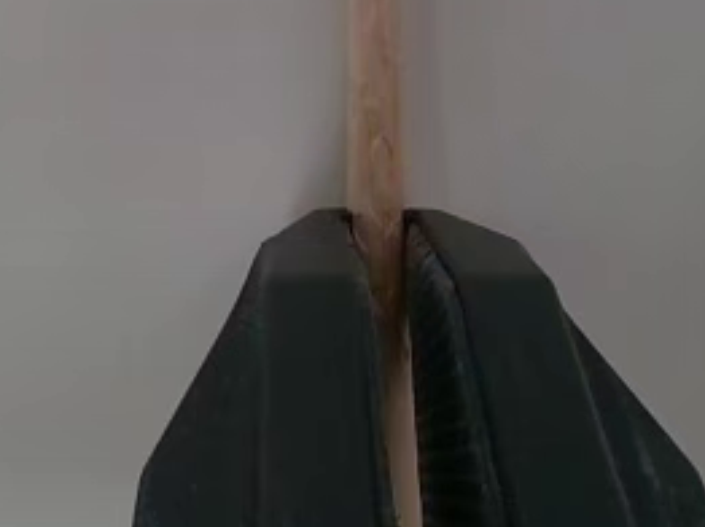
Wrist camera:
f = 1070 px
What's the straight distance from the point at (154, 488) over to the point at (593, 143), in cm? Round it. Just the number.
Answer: 6
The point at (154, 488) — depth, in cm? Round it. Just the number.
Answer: 7
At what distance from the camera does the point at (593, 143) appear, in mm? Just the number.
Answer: 110
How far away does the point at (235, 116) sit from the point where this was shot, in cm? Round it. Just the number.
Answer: 10
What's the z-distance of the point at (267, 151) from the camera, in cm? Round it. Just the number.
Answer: 10
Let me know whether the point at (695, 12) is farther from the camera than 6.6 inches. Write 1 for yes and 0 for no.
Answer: 0
